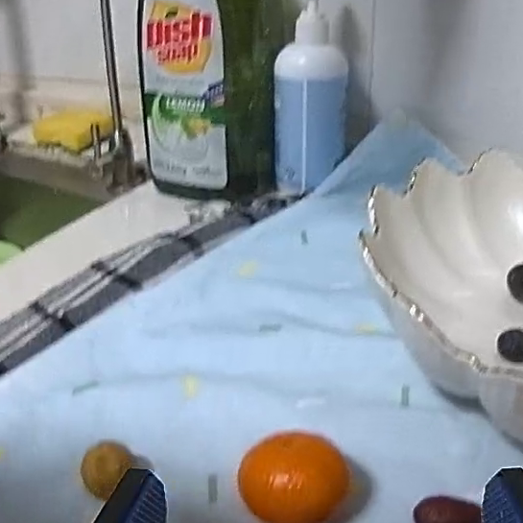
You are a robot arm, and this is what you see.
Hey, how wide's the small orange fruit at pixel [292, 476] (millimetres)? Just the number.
42
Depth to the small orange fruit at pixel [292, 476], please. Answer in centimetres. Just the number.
22.5
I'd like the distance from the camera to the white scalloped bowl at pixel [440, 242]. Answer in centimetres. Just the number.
39.1
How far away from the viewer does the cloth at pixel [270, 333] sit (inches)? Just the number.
13.3
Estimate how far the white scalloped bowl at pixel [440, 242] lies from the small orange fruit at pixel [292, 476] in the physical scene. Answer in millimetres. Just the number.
220
